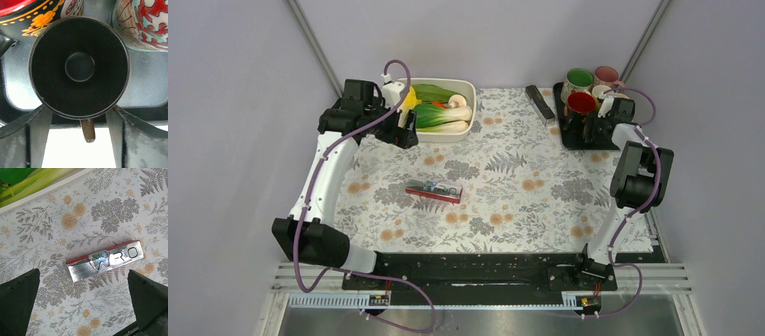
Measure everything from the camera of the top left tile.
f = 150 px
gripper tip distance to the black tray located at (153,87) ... 0.102 m
